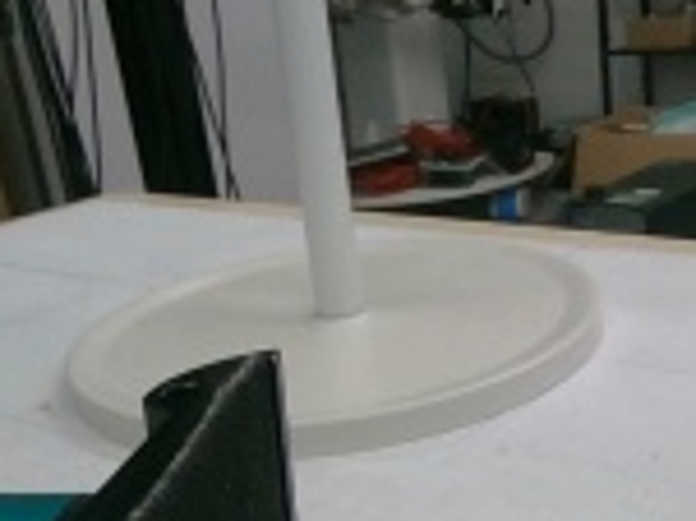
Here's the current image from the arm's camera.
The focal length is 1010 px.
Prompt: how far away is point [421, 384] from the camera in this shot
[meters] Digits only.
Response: 0.33

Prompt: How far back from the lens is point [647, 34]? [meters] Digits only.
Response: 3.13

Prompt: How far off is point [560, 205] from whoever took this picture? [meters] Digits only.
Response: 3.14

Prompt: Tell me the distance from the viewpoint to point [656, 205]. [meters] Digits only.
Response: 1.69

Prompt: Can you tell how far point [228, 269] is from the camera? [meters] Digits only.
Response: 0.50

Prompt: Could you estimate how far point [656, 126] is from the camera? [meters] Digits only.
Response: 2.70

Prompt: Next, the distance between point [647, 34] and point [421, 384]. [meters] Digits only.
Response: 3.04

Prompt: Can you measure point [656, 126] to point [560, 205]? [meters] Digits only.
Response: 0.52

